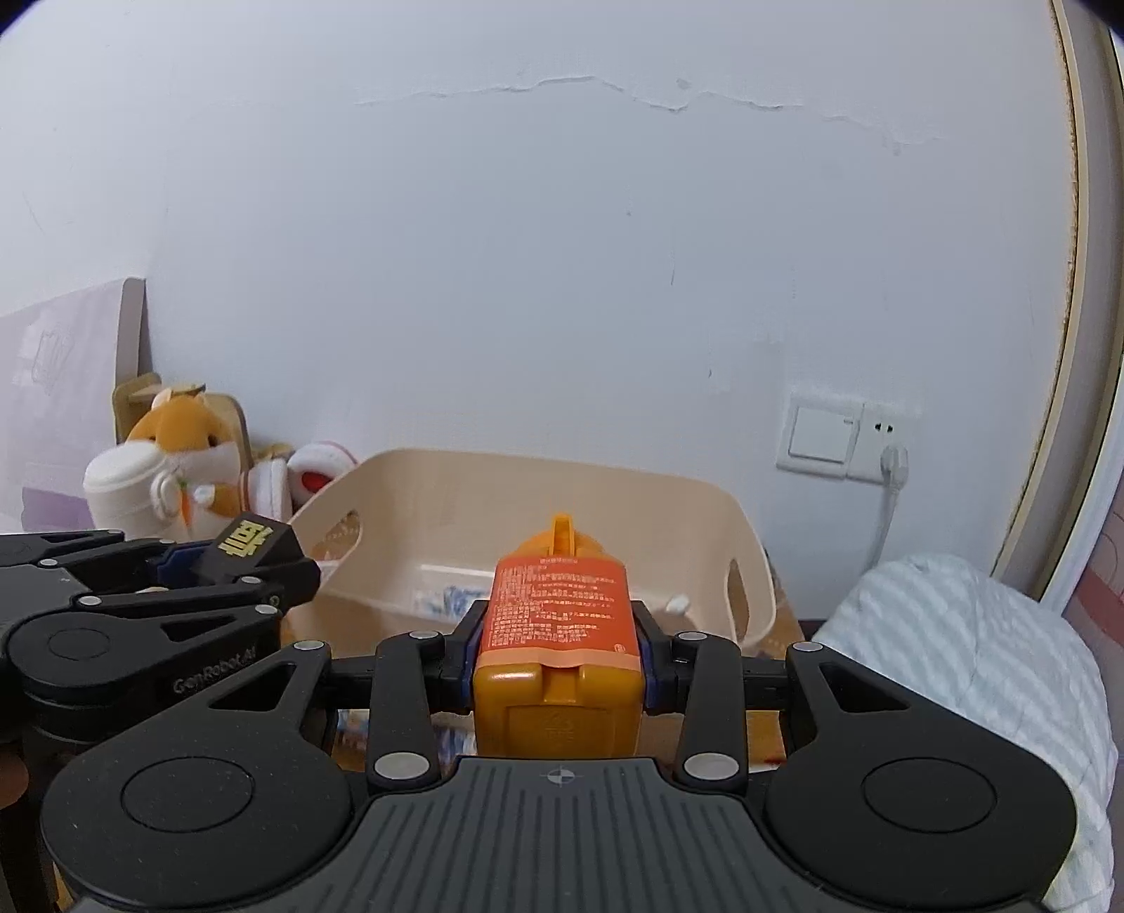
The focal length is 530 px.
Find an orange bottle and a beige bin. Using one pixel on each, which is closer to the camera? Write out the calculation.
Orange bottle: at (560, 676), depth ≈ 9.4 cm
Beige bin: at (439, 515), depth ≈ 44.2 cm
Compare the depths: 9.4 < 44.2
Closer to the camera: orange bottle
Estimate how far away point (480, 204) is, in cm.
43.6
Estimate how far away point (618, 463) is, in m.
0.535
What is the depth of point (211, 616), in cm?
12.0
